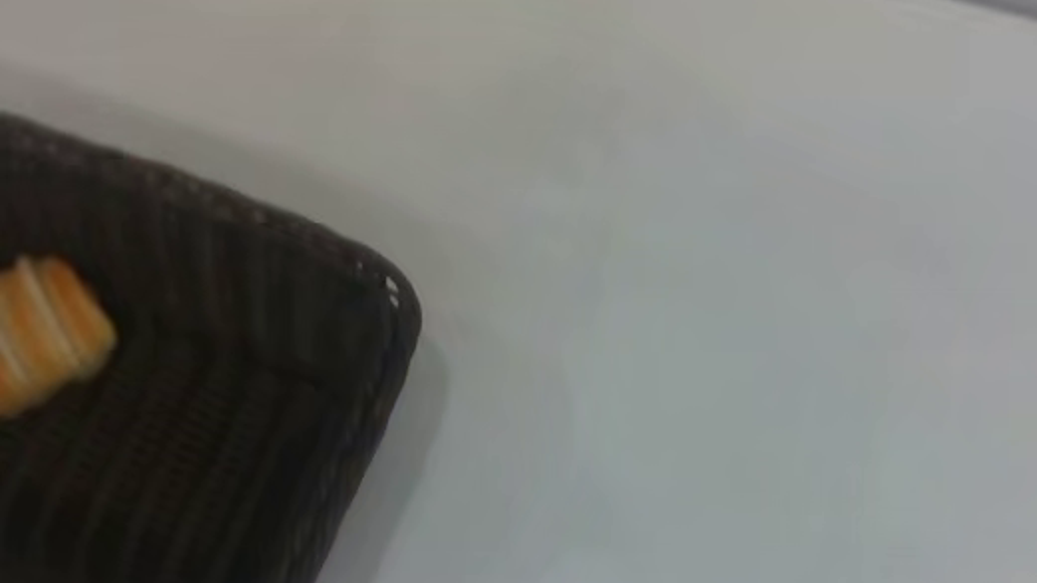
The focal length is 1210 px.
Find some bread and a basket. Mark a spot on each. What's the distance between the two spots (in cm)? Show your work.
Bread: at (46, 325), depth ≈ 53.4 cm
Basket: at (213, 468), depth ≈ 56.2 cm
Gap across the image ≈ 8.9 cm
Depth gap = 56.2 − 53.4 = 2.8 cm
Total distance = √(gap across the image² + depth gap²) = √(8.9² + 2.8²) = 9.3 cm
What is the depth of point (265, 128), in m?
0.621
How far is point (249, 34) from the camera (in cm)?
63.4
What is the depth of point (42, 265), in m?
0.545
